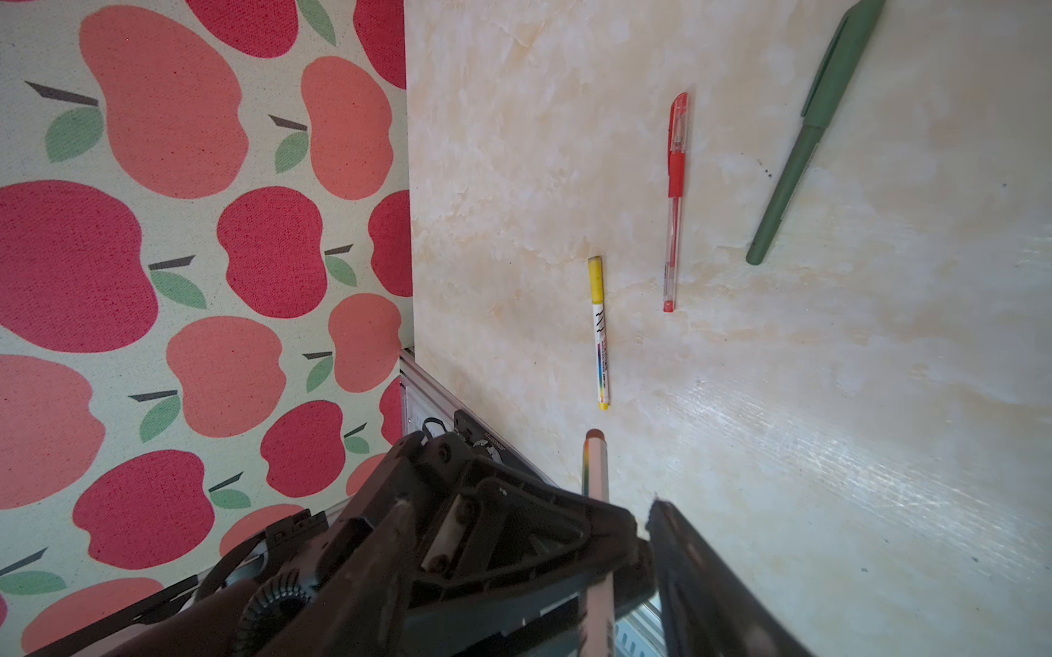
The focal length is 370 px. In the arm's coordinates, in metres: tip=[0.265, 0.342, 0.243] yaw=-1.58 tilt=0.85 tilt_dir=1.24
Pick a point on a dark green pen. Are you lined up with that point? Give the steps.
Dark green pen: at (849, 42)
Going straight down, the gripper lands at: (782, 343)
Offset right in the image ≈ 0.012 m
Offset up in the image ≈ 0.162 m
Image right, in the arm's axes = (cos(yaw), sin(yaw)) = (cos(-1.58), sin(-1.58)) = (-0.009, -1.000)
Image up, in the arm's axes = (-sin(yaw), cos(yaw)) = (1.000, -0.009)
Move = offset right * image right + offset up * image up = 0.012 * (-0.009, -1.000) + 0.162 * (1.000, -0.009) = (0.162, -0.013) m
Target = tip + move = (0.265, 0.342) + (0.162, -0.013) = (0.427, 0.329) m
Length of the move = sqrt(0.162^2 + (-0.013)^2) = 0.163 m
Lined up (within 0.02 m)? 0.163 >= 0.02, so no
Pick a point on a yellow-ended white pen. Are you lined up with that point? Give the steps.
Yellow-ended white pen: at (593, 261)
Going straight down, the gripper lands at: (782, 343)
Offset right in the image ≈ -0.152 m
Offset up in the image ≈ 0.042 m
Image right, in the arm's axes = (cos(yaw), sin(yaw)) = (cos(-1.58), sin(-1.58)) = (-0.009, -1.000)
Image up, in the arm's axes = (-sin(yaw), cos(yaw)) = (1.000, -0.009)
Move = offset right * image right + offset up * image up = -0.152 * (-0.009, -1.000) + 0.042 * (1.000, -0.009) = (0.043, 0.152) m
Target = tip + move = (0.265, 0.342) + (0.043, 0.152) = (0.308, 0.494) m
Length of the move = sqrt(0.043^2 + 0.152^2) = 0.158 m
Lined up (within 0.02 m)? 0.158 >= 0.02, so no
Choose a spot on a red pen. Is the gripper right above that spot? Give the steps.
Red pen: at (677, 117)
Going straight down, the gripper lands at: (782, 343)
Offset right in the image ≈ -0.083 m
Offset up in the image ≈ 0.144 m
Image right, in the arm's axes = (cos(yaw), sin(yaw)) = (cos(-1.58), sin(-1.58)) = (-0.009, -1.000)
Image up, in the arm's axes = (-sin(yaw), cos(yaw)) = (1.000, -0.009)
Move = offset right * image right + offset up * image up = -0.083 * (-0.009, -1.000) + 0.144 * (1.000, -0.009) = (0.145, 0.082) m
Target = tip + move = (0.265, 0.342) + (0.145, 0.082) = (0.410, 0.424) m
Length of the move = sqrt(0.145^2 + 0.082^2) = 0.167 m
Lined up (within 0.02 m)? 0.167 >= 0.02, so no
